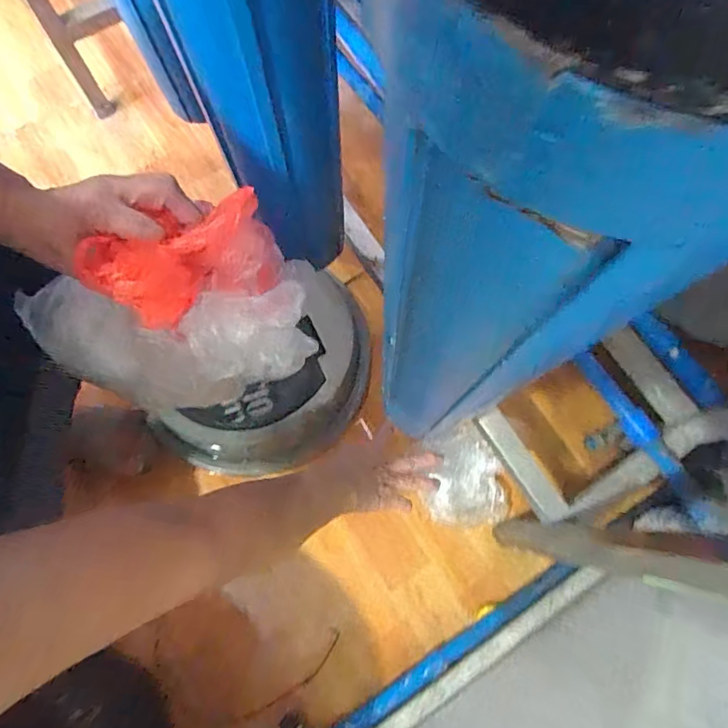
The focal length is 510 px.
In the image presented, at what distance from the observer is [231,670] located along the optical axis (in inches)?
30.18

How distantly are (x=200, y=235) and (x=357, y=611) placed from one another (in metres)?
0.64

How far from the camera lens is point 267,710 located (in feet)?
2.41

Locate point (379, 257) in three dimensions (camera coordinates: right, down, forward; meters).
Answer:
(0.022, -0.151, 0.729)

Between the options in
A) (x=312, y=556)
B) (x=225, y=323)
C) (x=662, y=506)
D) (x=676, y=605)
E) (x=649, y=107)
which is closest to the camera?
(x=649, y=107)

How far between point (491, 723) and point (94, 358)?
571 millimetres

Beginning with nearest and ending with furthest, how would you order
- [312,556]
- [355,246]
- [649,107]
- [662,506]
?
1. [649,107]
2. [662,506]
3. [355,246]
4. [312,556]

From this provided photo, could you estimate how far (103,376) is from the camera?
1.510 ft

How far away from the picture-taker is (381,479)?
0.62 metres

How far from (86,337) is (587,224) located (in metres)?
0.42

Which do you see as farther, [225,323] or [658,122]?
[225,323]

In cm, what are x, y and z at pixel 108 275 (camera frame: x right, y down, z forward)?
(-16.5, -5.7, 33.2)

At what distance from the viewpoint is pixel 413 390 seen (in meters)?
0.36

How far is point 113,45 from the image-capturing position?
3.488ft

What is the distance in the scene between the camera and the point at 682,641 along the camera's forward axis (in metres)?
0.49

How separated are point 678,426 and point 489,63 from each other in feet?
2.44

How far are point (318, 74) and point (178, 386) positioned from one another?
0.27 m

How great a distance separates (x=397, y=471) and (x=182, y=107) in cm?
54.6

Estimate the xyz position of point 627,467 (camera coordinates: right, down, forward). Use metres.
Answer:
(0.340, 0.133, 0.662)

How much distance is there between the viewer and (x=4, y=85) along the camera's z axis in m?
1.21

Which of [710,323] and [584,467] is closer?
[710,323]

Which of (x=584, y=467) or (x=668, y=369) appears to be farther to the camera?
(x=584, y=467)

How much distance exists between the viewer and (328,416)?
2.491 ft
